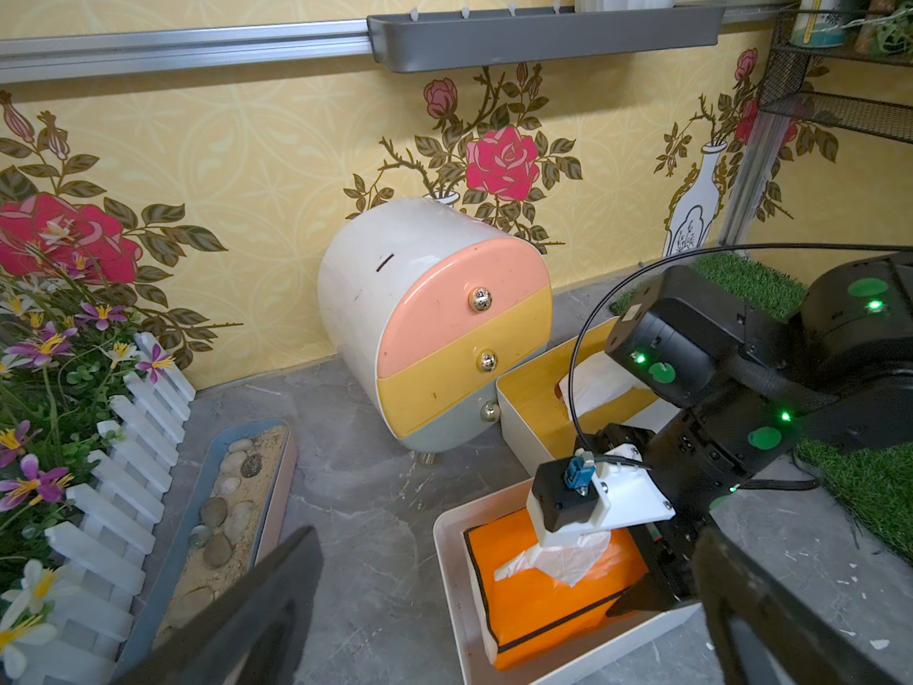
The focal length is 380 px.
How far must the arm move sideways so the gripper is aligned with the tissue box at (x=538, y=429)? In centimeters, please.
Should be 3.8 centimeters right.
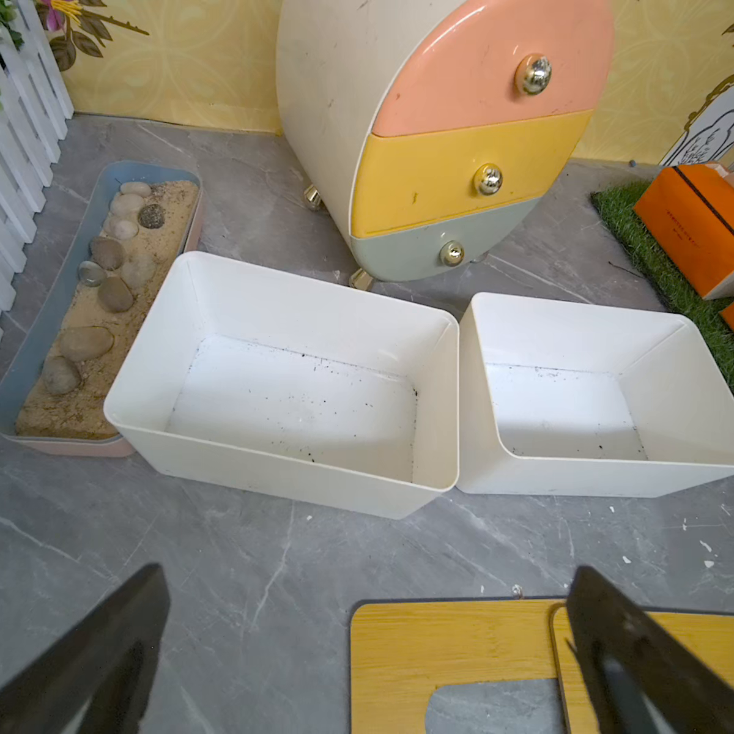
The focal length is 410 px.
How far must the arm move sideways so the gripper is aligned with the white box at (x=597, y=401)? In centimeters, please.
Should be 23.8 centimeters right.
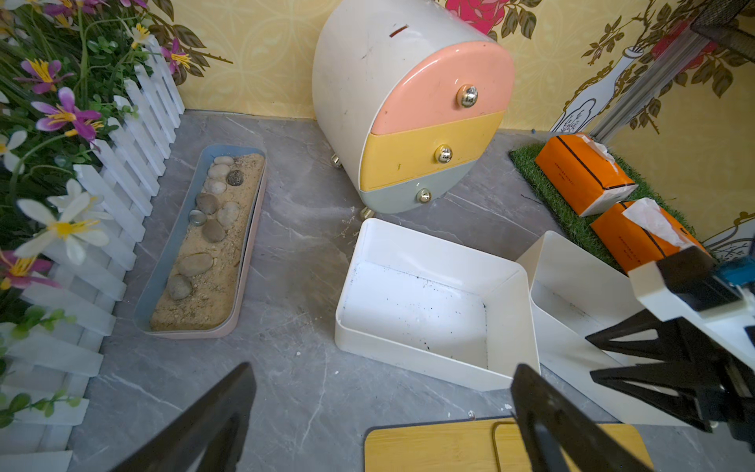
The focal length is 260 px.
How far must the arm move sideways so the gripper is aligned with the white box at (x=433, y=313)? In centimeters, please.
Should be 7.6 centimeters right.
